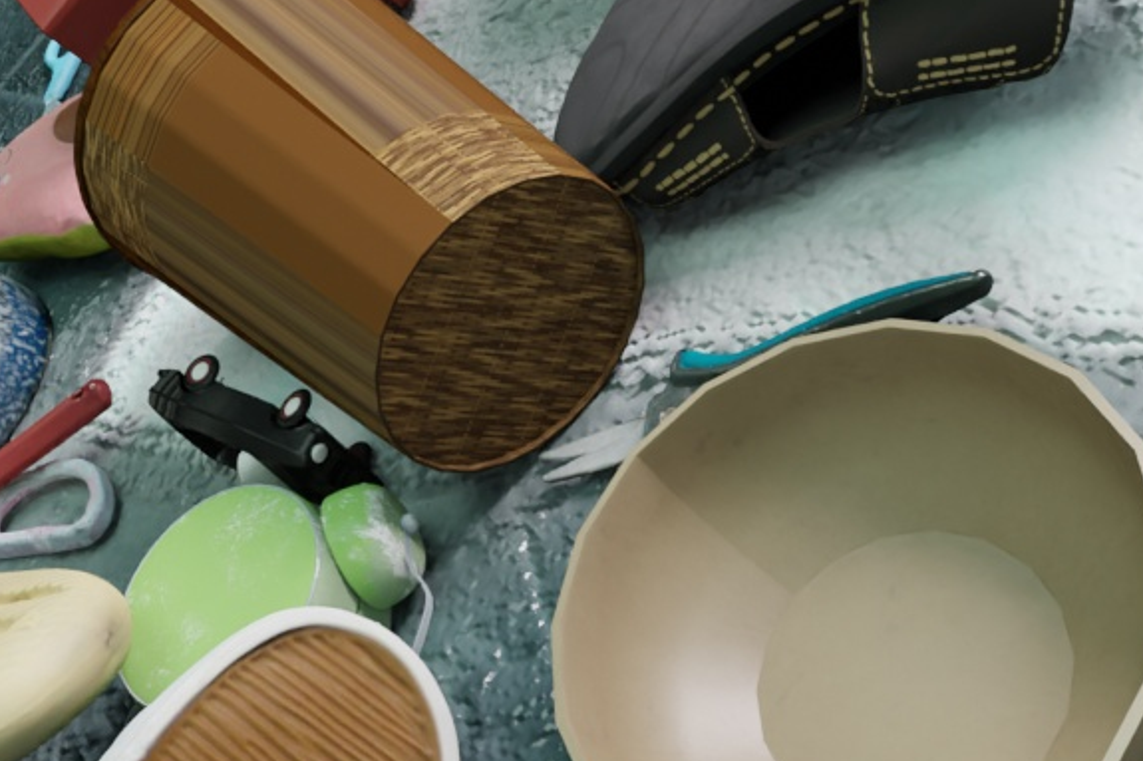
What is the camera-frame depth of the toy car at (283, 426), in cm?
62.0
